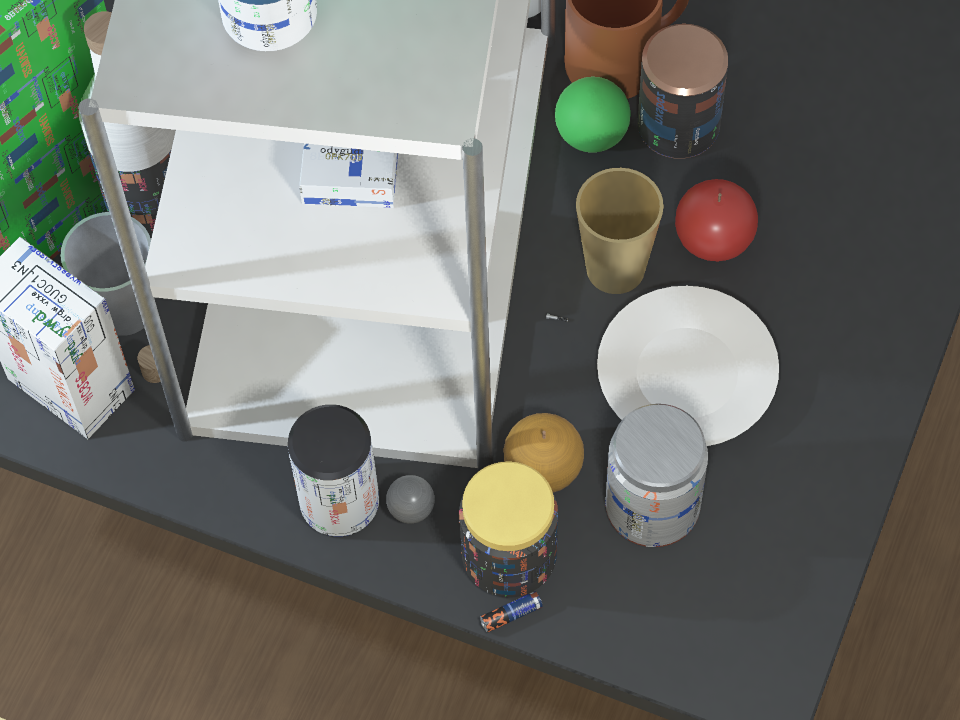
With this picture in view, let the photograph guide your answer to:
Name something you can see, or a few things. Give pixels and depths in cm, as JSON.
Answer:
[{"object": "jar", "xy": [656, 475], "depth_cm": 190.8}, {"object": "box", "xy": [59, 340], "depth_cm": 192.4}]

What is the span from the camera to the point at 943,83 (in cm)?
221.3

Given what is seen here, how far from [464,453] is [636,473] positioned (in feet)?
0.606

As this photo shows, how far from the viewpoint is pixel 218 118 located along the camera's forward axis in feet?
5.286

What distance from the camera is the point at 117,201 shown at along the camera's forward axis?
5.622ft

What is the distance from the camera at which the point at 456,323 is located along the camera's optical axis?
71.70 inches

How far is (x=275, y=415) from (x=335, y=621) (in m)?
0.917

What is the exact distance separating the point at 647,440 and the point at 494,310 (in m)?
0.236

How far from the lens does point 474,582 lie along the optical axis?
78.47 inches

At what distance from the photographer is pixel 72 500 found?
3.011 m

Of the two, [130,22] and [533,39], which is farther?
[533,39]

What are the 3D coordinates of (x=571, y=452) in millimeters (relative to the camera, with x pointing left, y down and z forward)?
(-75, 75, 1995)

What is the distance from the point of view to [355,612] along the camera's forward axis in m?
2.937

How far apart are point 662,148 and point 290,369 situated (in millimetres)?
389

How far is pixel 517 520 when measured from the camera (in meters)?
1.907

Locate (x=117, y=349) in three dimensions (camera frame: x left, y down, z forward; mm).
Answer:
(298, -9, 2013)

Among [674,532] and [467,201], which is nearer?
[467,201]

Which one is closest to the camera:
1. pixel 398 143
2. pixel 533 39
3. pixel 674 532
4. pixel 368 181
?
pixel 398 143
